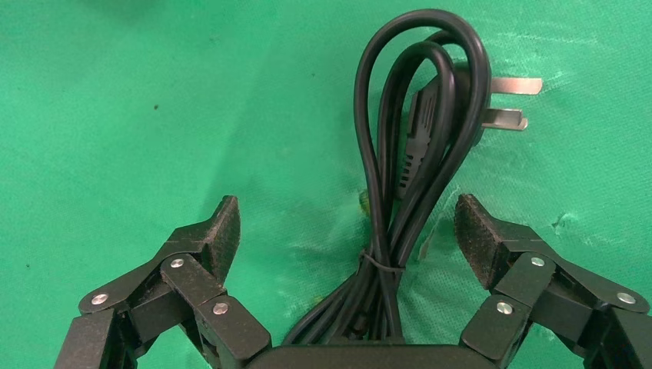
1. Estimate how far the point at (460, 300) lies from the point at (18, 63) in the physical scene.
A. 0.461 m
B. 0.280 m
B
2. For this image, determine the depth of the point at (18, 63).
A. 0.199 m
B. 0.097 m
A
3. please estimate depth for the point at (460, 300)
A. 0.152 m
B. 0.089 m
C. 0.261 m
A
4. How far does the point at (334, 96) lie from the point of view of this shot?
A. 0.163 m
B. 0.343 m
A
5. How much distance separates the camera from the point at (547, 155)?
A. 0.471 m
B. 0.264 m
C. 0.148 m
D. 0.842 m
C
6. Find the real distance, not the image one, between the point at (334, 96) and the point at (104, 58).
A. 0.086 m
B. 0.054 m
C. 0.135 m
C
7. What's the depth to the point at (293, 30)?
A. 0.269 m
B. 0.167 m
B
